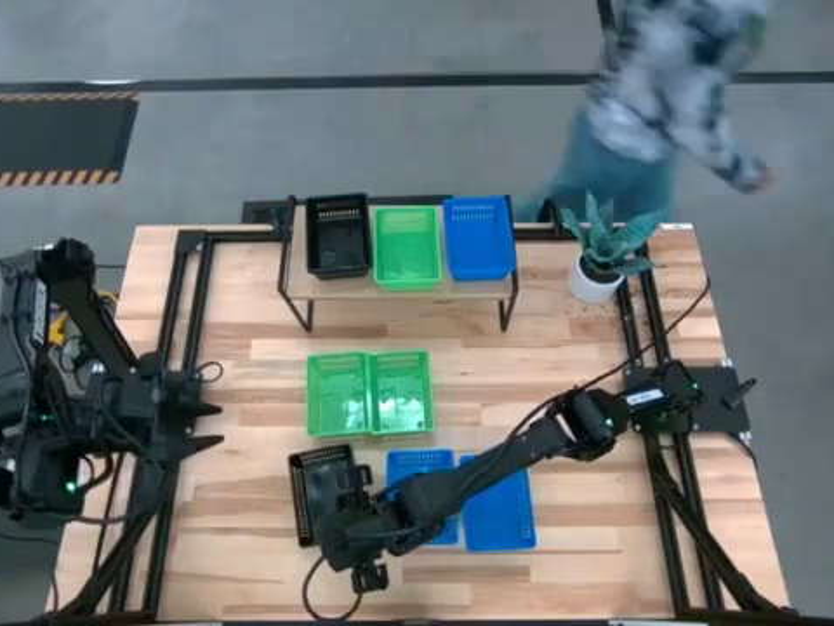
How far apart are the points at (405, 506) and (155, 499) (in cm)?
29.3
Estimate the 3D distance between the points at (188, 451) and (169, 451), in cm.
4.3
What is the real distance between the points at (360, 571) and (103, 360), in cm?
50.1
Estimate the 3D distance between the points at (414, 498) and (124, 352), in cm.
50.3
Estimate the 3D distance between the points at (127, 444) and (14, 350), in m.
0.154
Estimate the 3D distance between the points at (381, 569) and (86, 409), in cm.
46.1
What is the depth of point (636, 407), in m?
0.801
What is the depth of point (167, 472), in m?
0.654
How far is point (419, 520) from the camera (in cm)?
68.4
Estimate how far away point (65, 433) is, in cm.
57.6
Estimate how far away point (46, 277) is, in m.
0.678
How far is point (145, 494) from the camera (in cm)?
59.7
